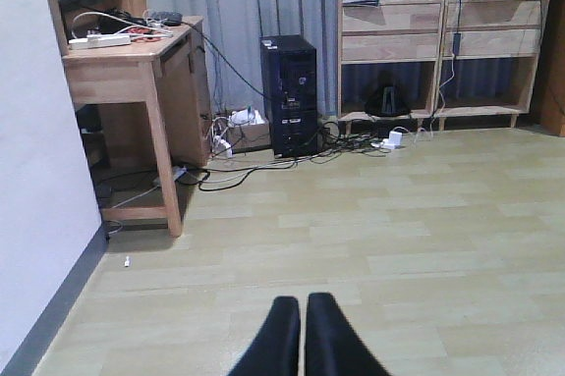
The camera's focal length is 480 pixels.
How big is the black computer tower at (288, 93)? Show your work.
Actual size: about 68.9 cm
Edges: (287, 35), (291, 156)
Apparent size = sqrt((291 - 287)^2 + (156 - 35)^2) = 121 px
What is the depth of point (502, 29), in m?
2.765
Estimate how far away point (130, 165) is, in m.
2.613
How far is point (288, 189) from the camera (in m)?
2.347
